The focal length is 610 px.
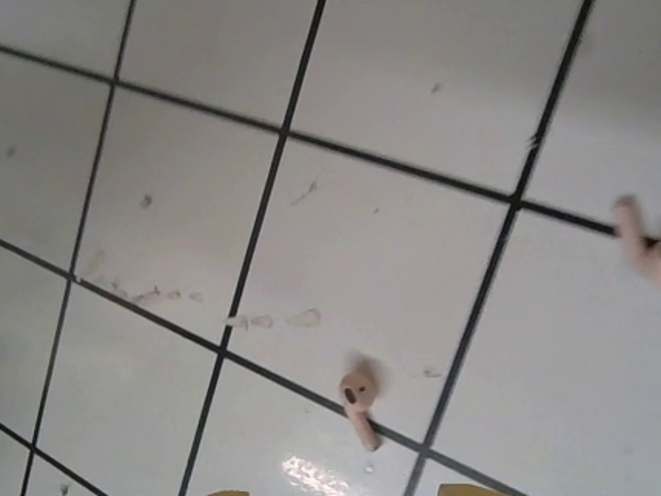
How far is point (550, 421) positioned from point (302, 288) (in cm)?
10.9

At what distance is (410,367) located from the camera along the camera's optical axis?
0.234 meters

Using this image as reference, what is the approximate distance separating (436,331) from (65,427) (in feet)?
0.686

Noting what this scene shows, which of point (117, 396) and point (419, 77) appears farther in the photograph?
point (117, 396)

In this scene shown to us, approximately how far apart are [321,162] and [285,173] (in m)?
0.017

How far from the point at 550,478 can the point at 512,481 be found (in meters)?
0.014

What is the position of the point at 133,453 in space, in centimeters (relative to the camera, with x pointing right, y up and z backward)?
(-9.8, -10.2, -29.3)

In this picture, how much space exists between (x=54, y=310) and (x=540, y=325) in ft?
0.797

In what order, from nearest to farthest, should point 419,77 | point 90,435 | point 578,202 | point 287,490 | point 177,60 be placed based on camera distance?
point 578,202 → point 419,77 → point 287,490 → point 177,60 → point 90,435

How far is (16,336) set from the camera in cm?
33.0

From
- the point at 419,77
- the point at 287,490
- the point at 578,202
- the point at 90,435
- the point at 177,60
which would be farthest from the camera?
the point at 90,435

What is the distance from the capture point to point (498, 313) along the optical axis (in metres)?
0.220

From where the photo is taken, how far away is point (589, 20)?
0.210m

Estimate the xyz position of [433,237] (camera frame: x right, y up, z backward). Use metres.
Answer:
(0.039, 0.004, -0.231)

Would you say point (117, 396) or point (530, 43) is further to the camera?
point (117, 396)

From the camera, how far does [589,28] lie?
0.210m

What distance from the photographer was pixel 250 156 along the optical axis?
0.874 ft

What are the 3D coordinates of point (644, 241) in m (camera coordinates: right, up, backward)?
(0.103, 0.002, -0.200)

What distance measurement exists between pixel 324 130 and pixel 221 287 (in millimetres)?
83

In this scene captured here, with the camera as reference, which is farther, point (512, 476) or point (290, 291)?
point (290, 291)

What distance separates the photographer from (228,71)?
0.272m

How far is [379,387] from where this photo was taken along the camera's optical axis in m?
0.239

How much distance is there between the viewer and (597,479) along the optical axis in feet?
0.669
